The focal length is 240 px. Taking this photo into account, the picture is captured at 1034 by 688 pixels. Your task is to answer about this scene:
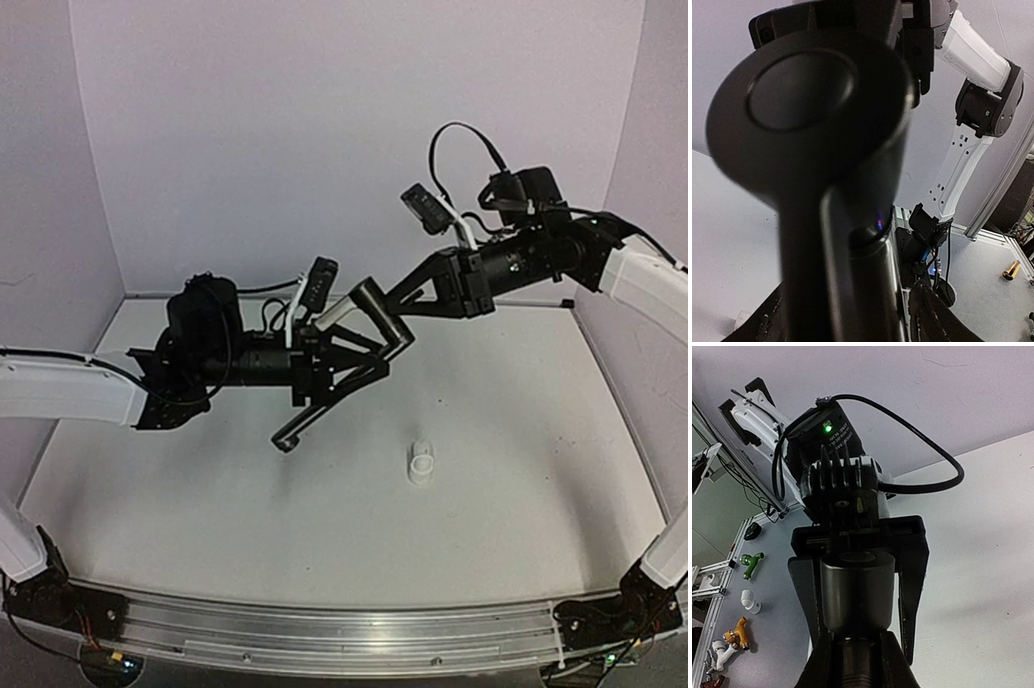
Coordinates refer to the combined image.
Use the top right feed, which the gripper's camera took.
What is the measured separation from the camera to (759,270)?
1.288ft

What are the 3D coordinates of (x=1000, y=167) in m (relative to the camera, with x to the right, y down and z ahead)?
(0.419, -0.008, 0.662)

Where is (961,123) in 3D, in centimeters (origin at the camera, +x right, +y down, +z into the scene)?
(17.4, -8.4, 39.8)

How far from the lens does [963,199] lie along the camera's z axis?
2.344 ft

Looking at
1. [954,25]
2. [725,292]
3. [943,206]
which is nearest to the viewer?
[954,25]

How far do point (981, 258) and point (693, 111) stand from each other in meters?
0.998

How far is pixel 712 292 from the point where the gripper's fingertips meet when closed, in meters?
0.354

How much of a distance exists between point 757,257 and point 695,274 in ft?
0.411

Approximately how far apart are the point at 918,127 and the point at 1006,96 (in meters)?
0.313

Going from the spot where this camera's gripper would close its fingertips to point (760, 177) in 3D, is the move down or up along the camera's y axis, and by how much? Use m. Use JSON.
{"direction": "up", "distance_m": 0.049}

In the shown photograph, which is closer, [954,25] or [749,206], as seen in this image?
[954,25]

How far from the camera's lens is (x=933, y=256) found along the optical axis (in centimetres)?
55.8

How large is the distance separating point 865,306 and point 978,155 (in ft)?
1.277

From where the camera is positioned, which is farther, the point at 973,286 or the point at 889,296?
the point at 973,286

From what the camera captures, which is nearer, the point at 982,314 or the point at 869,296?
the point at 869,296

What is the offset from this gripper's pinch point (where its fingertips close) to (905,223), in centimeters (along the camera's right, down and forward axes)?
(12.7, 10.3, 59.9)

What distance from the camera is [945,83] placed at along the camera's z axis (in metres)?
0.572

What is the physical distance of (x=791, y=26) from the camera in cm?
8.5

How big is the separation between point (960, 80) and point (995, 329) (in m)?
0.616

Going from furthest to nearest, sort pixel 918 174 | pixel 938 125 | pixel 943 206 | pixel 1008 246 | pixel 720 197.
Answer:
pixel 1008 246 > pixel 918 174 > pixel 938 125 > pixel 720 197 > pixel 943 206

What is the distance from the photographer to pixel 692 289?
0.961 ft

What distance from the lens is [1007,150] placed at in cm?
63.6

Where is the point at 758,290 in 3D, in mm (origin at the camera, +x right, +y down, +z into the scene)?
(-176, 206, 354)

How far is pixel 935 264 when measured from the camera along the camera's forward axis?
1.760 ft

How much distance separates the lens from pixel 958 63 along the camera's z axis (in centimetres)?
26.5

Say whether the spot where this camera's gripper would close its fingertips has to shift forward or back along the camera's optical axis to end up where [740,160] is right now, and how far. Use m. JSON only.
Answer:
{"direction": "back", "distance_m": 0.068}

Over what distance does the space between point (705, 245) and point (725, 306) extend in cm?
13.5
